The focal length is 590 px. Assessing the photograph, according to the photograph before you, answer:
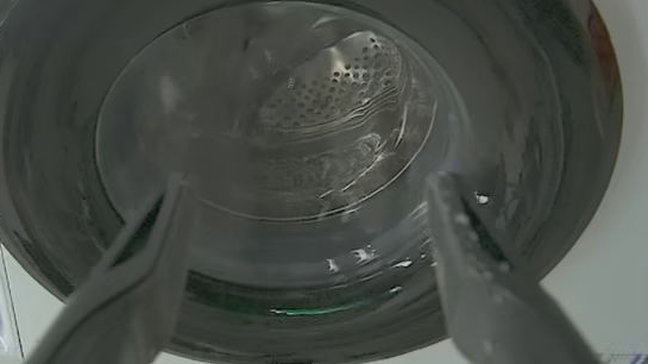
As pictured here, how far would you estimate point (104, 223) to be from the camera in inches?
19.27

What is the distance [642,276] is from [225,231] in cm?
42.8

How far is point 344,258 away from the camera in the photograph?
57.8 cm

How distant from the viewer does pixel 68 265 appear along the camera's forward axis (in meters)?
0.497

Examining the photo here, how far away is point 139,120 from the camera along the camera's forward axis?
0.458m

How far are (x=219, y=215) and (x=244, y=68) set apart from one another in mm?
157

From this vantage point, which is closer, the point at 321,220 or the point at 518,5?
the point at 518,5

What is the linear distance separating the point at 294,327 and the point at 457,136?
0.827 ft

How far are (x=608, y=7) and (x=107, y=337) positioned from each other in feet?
1.437

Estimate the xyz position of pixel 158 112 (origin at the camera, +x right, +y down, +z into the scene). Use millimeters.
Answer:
(-134, -57, 465)

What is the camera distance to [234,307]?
22.59 inches

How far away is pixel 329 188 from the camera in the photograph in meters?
0.560

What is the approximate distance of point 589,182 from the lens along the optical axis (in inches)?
18.27

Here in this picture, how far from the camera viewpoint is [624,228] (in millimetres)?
567

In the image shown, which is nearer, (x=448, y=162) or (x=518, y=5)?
(x=518, y=5)

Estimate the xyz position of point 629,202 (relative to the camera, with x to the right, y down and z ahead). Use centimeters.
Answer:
(27.9, 1.8, 54.6)

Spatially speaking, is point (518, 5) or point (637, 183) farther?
point (637, 183)

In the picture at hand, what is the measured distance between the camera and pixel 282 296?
581 mm

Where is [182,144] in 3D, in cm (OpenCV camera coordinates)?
(-12.3, -3.3, 50.0)

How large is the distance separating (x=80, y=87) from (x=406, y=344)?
0.393m

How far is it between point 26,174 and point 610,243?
0.525 meters
